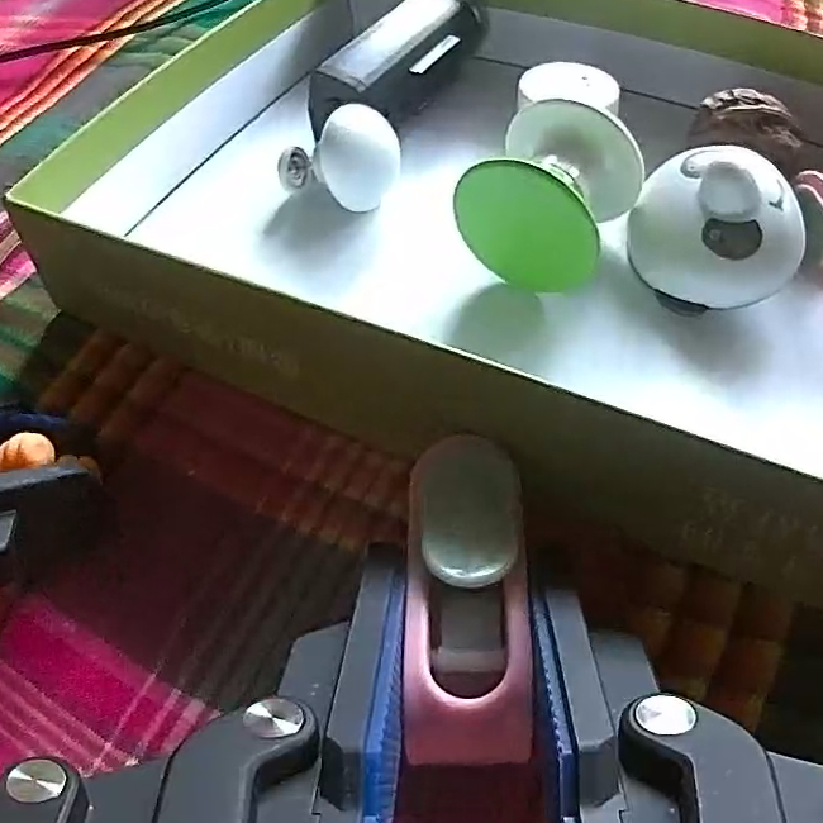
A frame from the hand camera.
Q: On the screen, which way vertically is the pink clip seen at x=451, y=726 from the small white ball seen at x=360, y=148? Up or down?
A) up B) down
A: B
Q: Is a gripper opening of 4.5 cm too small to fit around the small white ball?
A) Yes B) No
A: B
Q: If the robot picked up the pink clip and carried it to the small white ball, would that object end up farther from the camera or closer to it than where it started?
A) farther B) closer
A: A
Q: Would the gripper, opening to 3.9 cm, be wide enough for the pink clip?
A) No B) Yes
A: B
